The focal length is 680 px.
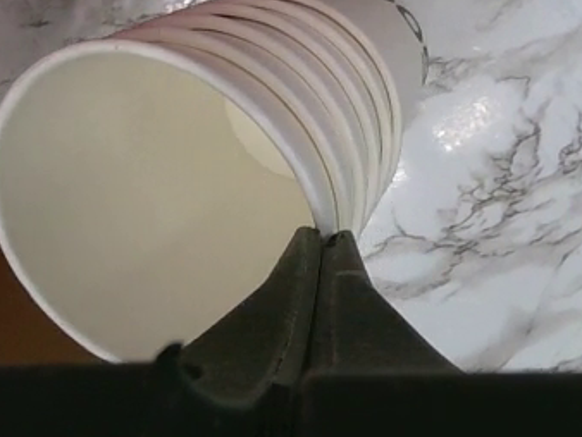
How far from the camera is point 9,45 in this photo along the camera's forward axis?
1.186 feet

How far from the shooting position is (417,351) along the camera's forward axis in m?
0.081

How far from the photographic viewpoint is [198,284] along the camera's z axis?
20.4 cm

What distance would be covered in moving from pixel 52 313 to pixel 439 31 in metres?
0.238

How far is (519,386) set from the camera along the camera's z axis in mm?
33

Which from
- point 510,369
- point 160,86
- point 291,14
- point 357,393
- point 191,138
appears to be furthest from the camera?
point 510,369

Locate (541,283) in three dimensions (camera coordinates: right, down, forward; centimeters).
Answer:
(14.8, 3.8, 39.1)

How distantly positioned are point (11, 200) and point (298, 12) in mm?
86

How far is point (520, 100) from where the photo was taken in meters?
0.346

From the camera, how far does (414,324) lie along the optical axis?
1.351 feet

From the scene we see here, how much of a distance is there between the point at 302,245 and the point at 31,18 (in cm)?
28.7

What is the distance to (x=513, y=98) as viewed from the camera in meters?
0.346

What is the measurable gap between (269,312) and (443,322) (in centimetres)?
33.1

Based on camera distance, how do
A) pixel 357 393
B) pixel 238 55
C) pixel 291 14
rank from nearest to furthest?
pixel 357 393 < pixel 238 55 < pixel 291 14

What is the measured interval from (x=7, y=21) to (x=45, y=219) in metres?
0.219

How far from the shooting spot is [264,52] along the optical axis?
0.502 ft

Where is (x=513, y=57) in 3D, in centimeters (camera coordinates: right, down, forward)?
(11.6, -8.4, 33.6)

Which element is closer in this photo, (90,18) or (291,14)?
(291,14)

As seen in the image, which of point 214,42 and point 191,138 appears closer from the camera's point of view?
point 214,42

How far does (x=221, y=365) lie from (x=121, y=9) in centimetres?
30.8

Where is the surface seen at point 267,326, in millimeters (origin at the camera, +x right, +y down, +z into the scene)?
(-3, 14, 91)

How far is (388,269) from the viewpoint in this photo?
0.397 meters

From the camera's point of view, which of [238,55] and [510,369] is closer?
[238,55]
